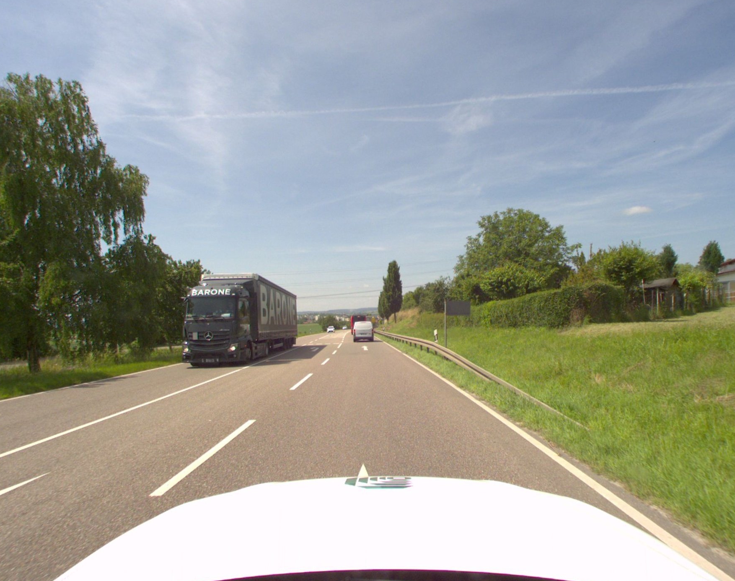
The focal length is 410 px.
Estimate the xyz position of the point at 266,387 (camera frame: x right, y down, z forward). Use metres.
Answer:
(-2.55, 2.43, 10.13)

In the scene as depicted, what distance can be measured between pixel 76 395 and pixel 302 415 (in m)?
6.93

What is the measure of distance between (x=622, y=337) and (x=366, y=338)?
1069 inches

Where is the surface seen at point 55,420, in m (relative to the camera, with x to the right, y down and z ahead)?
(-5.43, 2.25, 6.99)

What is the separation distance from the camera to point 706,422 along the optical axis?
14.8 ft

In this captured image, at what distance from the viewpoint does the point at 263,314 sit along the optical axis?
20275 mm

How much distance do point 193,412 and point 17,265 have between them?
16.8 metres

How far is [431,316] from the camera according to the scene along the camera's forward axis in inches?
1702

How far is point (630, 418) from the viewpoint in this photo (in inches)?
190

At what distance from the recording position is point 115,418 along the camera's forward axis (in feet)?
23.1

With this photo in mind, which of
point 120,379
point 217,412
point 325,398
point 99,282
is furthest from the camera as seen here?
point 99,282

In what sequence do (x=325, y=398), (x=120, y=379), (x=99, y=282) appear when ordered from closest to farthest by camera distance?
(x=325, y=398) < (x=120, y=379) < (x=99, y=282)

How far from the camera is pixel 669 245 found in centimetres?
3909

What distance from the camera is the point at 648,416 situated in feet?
17.7

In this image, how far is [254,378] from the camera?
1202cm

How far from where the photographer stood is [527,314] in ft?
58.7

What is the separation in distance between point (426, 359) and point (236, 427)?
34.4ft

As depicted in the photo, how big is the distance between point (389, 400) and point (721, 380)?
523cm

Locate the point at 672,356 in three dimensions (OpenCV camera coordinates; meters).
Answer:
(5.48, 1.17, 7.14)

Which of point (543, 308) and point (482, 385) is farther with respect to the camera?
point (543, 308)

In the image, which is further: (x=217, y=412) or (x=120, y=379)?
(x=120, y=379)

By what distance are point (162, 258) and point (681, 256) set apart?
145 feet

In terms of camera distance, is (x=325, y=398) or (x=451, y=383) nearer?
(x=325, y=398)
